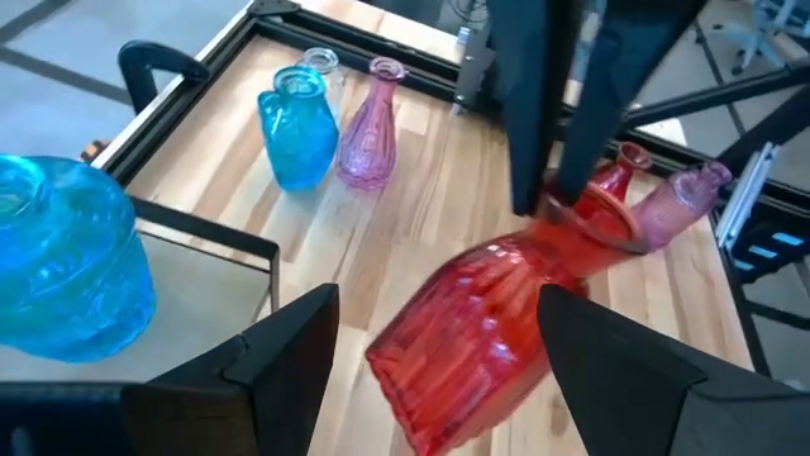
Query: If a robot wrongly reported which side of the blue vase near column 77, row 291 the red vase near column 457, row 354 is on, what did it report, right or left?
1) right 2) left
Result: 2
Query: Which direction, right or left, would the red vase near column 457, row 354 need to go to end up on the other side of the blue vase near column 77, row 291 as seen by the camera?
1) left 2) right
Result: 1
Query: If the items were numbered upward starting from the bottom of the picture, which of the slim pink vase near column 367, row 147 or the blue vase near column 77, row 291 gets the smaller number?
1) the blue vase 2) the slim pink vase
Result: 1
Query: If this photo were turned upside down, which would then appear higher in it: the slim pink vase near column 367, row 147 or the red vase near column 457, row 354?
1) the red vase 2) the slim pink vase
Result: 1
